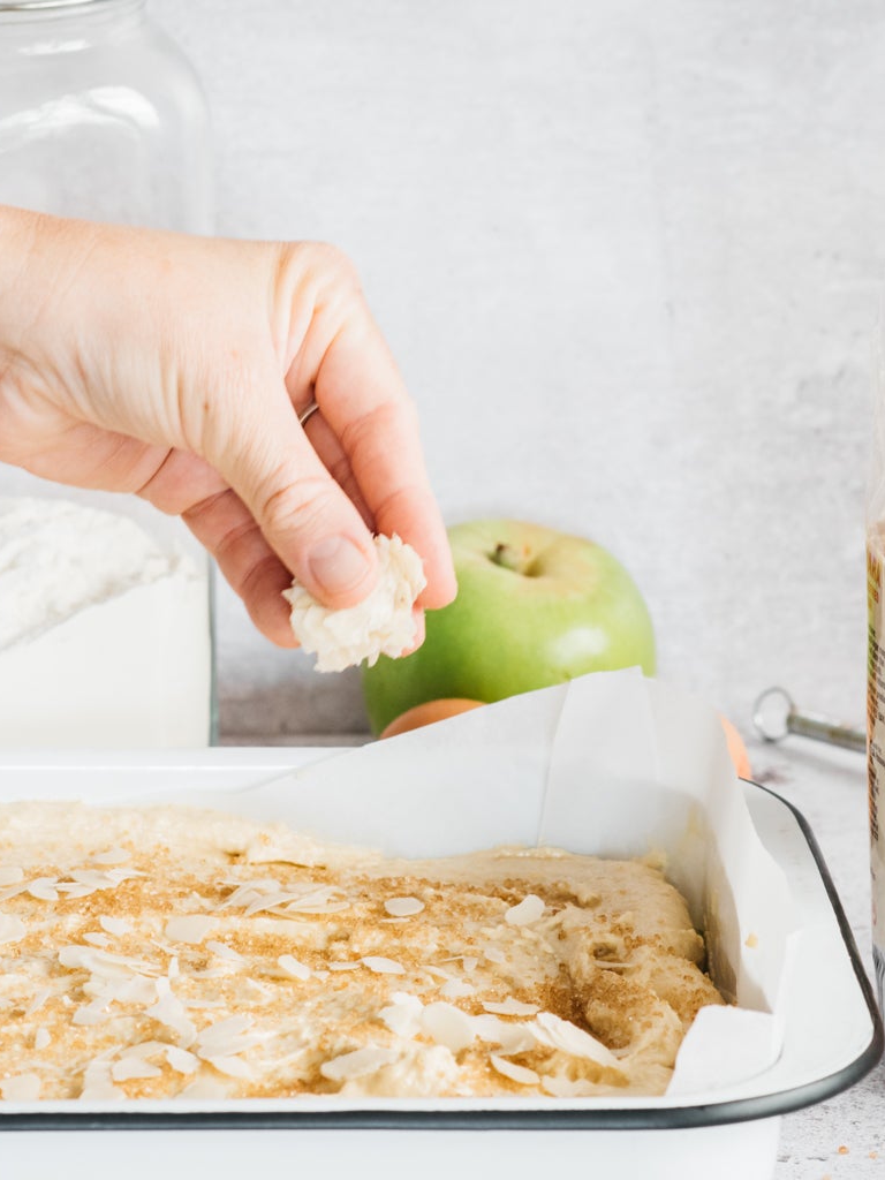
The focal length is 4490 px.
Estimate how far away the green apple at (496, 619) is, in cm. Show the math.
Endpoints: (361, 672), (647, 607)
True span ≈ 6.9 cm
Span in pixels = √((647 − 361)² + (672 − 607)²) = 293 px
Depth = focal length × true span / span in pixels = 4490 × 6.9 / 293 = 105.7 cm
